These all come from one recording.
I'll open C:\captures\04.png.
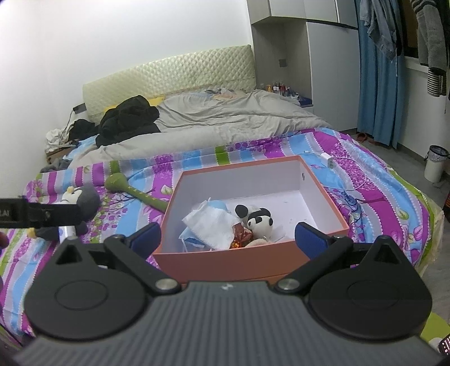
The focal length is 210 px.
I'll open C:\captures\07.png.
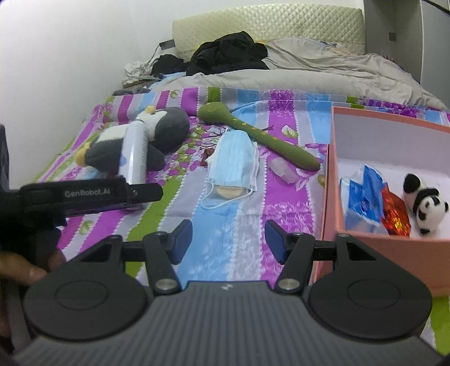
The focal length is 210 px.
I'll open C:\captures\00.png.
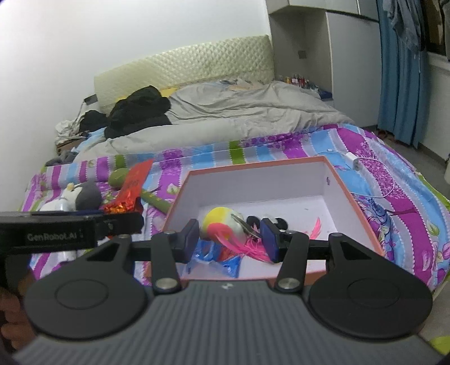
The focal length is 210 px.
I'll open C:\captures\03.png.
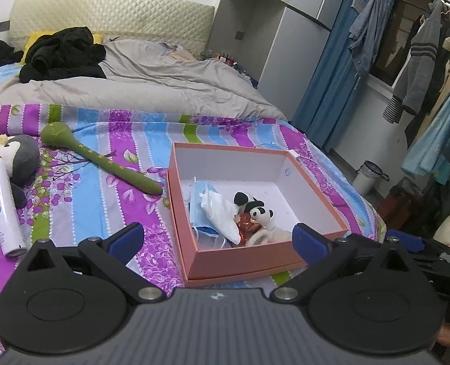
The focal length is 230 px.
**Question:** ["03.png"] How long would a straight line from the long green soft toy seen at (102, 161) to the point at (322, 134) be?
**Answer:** Close to 2289 mm.

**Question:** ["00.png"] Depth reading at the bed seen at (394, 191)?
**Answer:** 431 mm.

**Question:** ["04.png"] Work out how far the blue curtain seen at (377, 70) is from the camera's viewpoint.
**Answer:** Its depth is about 1601 mm.

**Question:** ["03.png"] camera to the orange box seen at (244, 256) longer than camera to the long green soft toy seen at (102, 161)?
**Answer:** nope

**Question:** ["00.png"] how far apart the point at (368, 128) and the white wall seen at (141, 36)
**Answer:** approx 2596 mm

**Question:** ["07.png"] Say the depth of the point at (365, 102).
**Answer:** Maybe 546 mm.

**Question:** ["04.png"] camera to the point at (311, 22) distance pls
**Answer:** Its depth is about 1432 mm.

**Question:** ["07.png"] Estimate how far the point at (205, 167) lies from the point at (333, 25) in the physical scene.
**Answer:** My estimate is 1850 mm.

